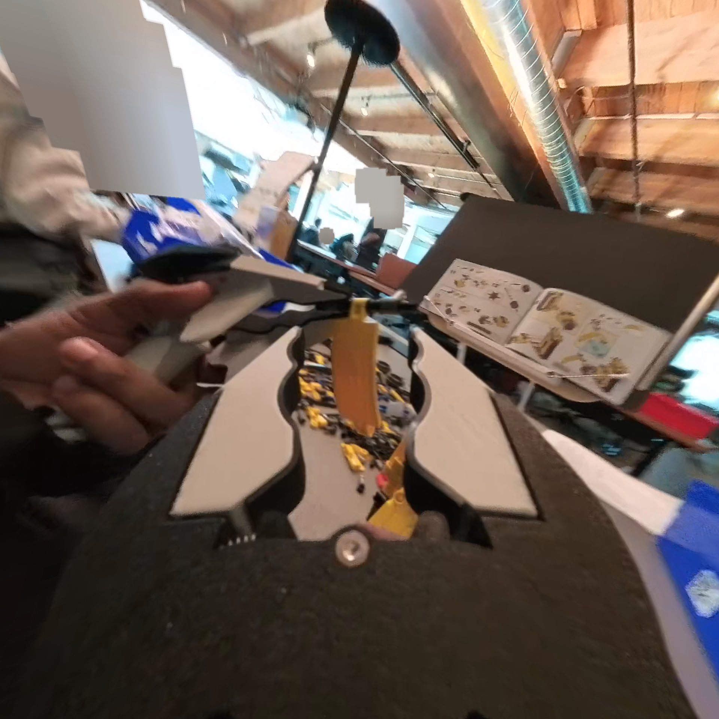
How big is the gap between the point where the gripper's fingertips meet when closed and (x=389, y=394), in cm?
35.3

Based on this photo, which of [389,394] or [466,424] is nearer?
[466,424]

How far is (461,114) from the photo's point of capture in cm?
300.5

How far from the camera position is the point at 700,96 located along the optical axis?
2914 mm

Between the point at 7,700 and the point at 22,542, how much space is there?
7.3 cm

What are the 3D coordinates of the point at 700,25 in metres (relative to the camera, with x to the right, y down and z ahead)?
(2.566, -2.518, 2.272)

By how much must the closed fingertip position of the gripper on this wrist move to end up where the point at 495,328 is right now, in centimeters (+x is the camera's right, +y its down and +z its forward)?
(24.2, -4.0, 38.3)

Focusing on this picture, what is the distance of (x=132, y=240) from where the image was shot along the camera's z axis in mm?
547

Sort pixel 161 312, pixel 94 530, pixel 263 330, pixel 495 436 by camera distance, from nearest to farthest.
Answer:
1. pixel 94 530
2. pixel 495 436
3. pixel 161 312
4. pixel 263 330

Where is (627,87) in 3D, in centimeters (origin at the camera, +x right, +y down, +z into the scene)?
(274.7, -279.0, 309.8)

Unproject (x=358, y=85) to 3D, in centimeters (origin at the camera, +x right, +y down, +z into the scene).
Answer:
(-1.5, -435.8, 479.3)

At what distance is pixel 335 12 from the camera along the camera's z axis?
145.2cm

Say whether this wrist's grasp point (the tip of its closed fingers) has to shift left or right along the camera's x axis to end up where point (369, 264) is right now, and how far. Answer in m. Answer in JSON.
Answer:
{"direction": "right", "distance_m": 0.124}

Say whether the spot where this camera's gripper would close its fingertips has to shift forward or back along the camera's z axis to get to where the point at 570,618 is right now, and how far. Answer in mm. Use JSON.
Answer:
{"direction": "back", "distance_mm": 108}

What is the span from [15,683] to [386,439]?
11.89 inches

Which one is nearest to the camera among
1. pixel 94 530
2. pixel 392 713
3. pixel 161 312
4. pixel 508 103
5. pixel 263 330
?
pixel 392 713

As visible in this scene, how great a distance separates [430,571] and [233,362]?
15.3 centimetres

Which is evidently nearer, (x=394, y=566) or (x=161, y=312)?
(x=394, y=566)

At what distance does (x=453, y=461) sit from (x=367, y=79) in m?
6.359

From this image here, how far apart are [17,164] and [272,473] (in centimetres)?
100.7

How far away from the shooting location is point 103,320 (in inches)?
6.10

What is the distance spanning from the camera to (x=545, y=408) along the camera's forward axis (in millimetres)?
3878

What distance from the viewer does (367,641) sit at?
0.139 feet

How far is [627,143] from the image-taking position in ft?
11.509

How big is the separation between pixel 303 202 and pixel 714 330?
689.2 cm

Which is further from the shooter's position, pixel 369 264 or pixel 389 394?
pixel 369 264

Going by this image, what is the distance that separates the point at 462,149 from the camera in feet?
15.957
